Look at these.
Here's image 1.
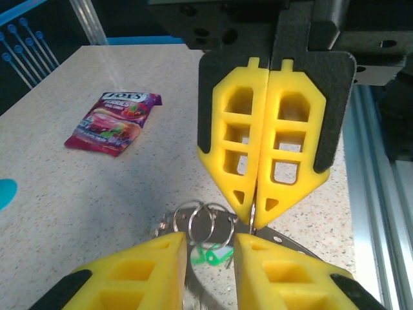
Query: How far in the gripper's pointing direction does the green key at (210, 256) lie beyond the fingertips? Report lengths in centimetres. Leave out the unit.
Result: 13.8
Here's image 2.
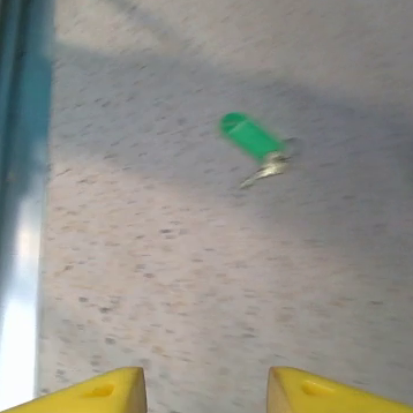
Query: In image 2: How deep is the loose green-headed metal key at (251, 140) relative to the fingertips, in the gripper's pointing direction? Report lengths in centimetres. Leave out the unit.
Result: 22.9
